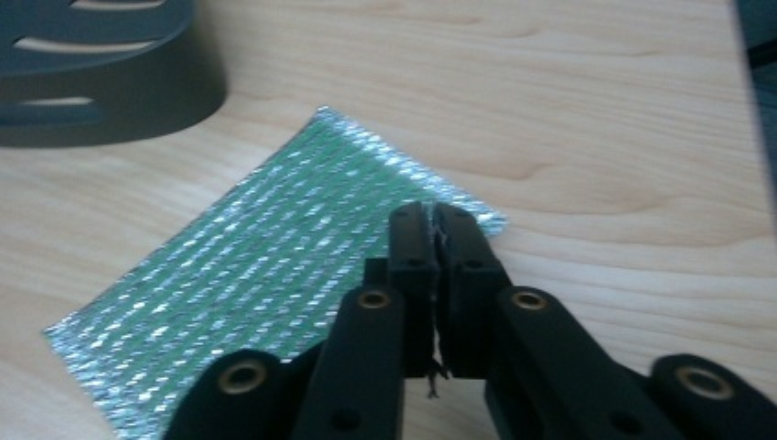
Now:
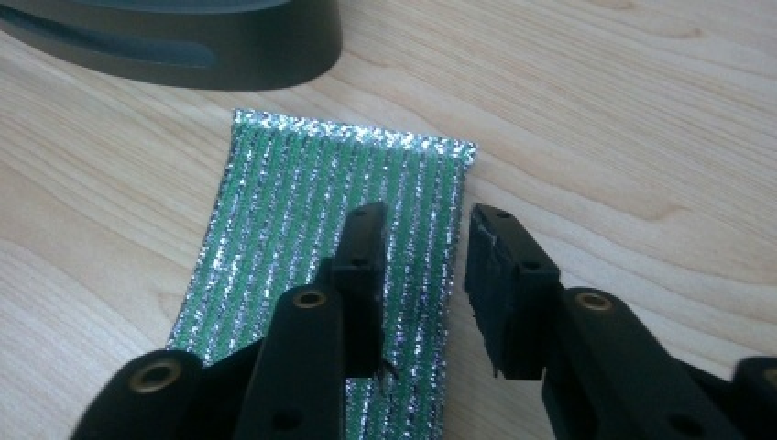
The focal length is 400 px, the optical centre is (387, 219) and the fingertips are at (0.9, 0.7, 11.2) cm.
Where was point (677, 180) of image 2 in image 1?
[537, 144]
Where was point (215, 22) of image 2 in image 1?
[106, 72]
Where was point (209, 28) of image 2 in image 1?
[100, 78]
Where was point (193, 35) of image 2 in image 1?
[83, 90]
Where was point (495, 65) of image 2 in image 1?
[368, 81]
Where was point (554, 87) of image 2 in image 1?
[421, 89]
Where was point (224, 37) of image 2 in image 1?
[116, 85]
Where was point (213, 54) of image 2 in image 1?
[103, 106]
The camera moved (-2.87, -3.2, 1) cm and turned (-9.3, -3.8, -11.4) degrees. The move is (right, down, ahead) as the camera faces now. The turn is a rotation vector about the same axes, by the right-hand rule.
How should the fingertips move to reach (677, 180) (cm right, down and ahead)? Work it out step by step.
In image 1: (537, 144)
Lens distortion: small
With the camera's turn undone = (537, 144) rotated by (9.3, 3.8, 11.4) degrees = (594, 108)
Shift in x = 594 - 677 = -83 px
Pixels from centre = 594 - 387 = 207 px
Depth = (focal length * move right - pixels from centre * move ahead) / shift = (400 * (-2.87) - 207 * 1) / (-83) = (-1148 - 207) / (-83) = -1355 / (-83) = 16.3 cm
Right of the camera = (x - centre x) * depth / focal length = (677 - 387) * 16.3 / 400 = 11.8 cm
Down from the camera = (y - centre y) * depth / focal length = (180 - 219) * 16.3 / 400 = -1.6 cm
Offset = (right, down, depth) - fingertips = (11.8, -1.6, 16.3) - (0.9, 0.7, 11.2) = (10.9, -2.3, 5.1) cm
Between the fingers? no
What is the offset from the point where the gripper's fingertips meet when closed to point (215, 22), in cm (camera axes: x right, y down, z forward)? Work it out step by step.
In image 1: (106, 72)
Lens distortion: small
With the camera's turn undone = (106, 72) rotated by (9.3, 3.8, 11.4) degrees = (164, -53)
Shift in y = -53 - 22 = -75 px
Pixels from centre = -53 - 219 = -272 px
Depth = (focal length * move down - pixels from centre * move ahead) / shift = (400 * (-3.2) - (-272) * 1) / (-75) = (-1280 - (-272)) / (-75) = -1008 / (-75) = 13.4 cm
Right of the camera = (x - centre x) * depth / focal length = (215 - 387) * 13.4 / 400 = -5.8 cm
Down from the camera = (y - centre y) * depth / focal length = (22 - 219) * 13.4 / 400 = -6.6 cm
Offset = (right, down, depth) - fingertips = (-5.8, -6.6, 13.4) - (0.9, 0.7, 11.2) = (-6.7, -7.3, 2.2) cm
Between the fingers? no
